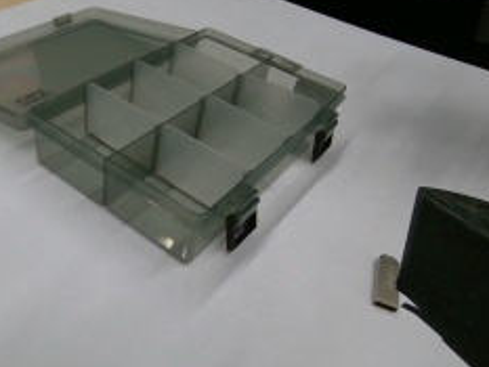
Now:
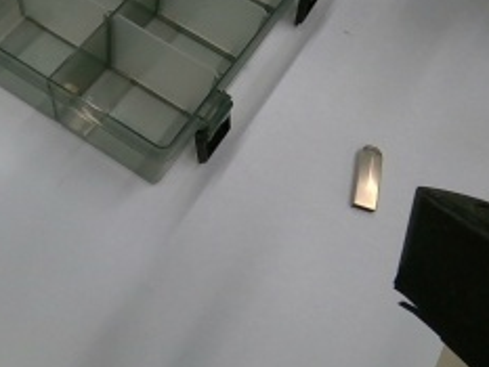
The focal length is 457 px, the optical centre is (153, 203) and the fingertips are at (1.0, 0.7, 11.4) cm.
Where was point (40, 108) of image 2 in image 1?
[91, 195]
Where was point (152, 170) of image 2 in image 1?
[185, 247]
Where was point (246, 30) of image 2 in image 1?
[270, 146]
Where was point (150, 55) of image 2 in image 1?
[189, 156]
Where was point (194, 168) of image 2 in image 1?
[222, 257]
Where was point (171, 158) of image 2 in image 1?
[203, 240]
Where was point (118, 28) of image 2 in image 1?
[166, 135]
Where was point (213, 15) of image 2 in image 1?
[243, 141]
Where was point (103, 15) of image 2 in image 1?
[155, 124]
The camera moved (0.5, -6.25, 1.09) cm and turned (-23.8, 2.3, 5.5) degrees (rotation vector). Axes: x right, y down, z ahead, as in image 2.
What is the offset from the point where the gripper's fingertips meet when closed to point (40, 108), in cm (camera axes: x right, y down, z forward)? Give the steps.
Match in image 1: (91, 195)
Lens distortion: small
Without the rotation = (91, 195) rotated by (23.8, -2.3, -5.5) degrees = (54, -1)
Shift in y = -1 - 108 = -109 px
Pixels from centre = -1 - 203 = -204 px
Depth = (focal length * move down - pixels from centre * move ahead) / shift = (457 * (-6.25) - (-204) * 1.09) / (-109) = (-2856.25 - (-222.36)) / (-109) = -2633.89 / (-109) = 24.2 cm
Right of the camera = (x - centre x) * depth / focal length = (40 - 153) * 24.2 / 457 = -6.0 cm
Down from the camera = (y - centre y) * depth / focal length = (108 - 203) * 24.2 / 457 = -5.0 cm
From the fingertips = (right, down, depth) - fingertips = (-6.0, -5.0, 24.2) - (1.0, 0.7, 11.4) = (-7.0, -5.7, 12.8) cm
Between the fingers? no
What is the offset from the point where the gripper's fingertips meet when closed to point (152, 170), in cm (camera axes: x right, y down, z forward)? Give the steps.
Match in image 1: (185, 247)
Lens distortion: small
Without the rotation = (185, 247) rotated by (23.8, -2.3, -5.5) degrees = (162, 50)
Shift in y = 50 - 170 = -120 px
Pixels from centre = 50 - 203 = -153 px
Depth = (focal length * move down - pixels from centre * move ahead) / shift = (457 * (-6.25) - (-153) * 1.09) / (-120) = (-2856.25 - (-166.77)) / (-120) = -2689.48 / (-120) = 22.4 cm
Right of the camera = (x - centre x) * depth / focal length = (152 - 153) * 22.4 / 457 = 0.0 cm
Down from the camera = (y - centre y) * depth / focal length = (170 - 203) * 22.4 / 457 = -1.6 cm
From the fingertips = (right, down, depth) - fingertips = (0.0, -1.6, 22.4) - (1.0, 0.7, 11.4) = (-1.0, -2.3, 11.0) cm
Between the fingers? no
